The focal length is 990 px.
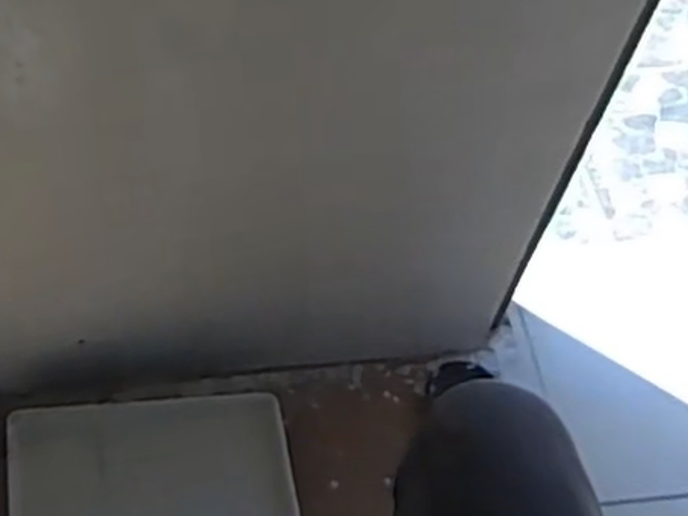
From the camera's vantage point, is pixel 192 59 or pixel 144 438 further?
pixel 144 438

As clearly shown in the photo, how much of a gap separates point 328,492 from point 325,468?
1.29 inches

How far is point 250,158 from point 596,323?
87.6cm

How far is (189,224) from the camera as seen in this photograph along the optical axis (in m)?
1.100

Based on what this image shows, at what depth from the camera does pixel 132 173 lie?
1.001m

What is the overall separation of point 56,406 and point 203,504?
0.236 m

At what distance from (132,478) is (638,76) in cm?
118.4

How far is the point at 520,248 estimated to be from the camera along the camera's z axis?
1.206 meters

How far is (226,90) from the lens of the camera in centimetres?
93.6

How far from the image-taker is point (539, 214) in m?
1.157

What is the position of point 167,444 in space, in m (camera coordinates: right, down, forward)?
(-0.235, 0.247, 1.292)

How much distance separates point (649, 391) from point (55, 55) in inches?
39.45

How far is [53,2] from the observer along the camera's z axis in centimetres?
80.3

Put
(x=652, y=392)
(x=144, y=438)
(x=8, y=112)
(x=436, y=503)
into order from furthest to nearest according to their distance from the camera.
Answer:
(x=652, y=392) > (x=144, y=438) > (x=8, y=112) > (x=436, y=503)

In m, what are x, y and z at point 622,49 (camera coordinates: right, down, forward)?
(0.254, -0.193, 0.967)

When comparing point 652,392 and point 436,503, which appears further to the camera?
point 652,392

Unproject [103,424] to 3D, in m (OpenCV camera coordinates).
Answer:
(-0.320, 0.222, 1.286)

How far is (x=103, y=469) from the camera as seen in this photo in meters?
1.255

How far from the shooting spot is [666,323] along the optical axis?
5.522 ft

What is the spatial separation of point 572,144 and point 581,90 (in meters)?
0.091

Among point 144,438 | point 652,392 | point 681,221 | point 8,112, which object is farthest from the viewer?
point 681,221

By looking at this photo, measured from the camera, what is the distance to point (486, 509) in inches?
30.30

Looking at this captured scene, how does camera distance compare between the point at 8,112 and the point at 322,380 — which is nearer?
the point at 8,112
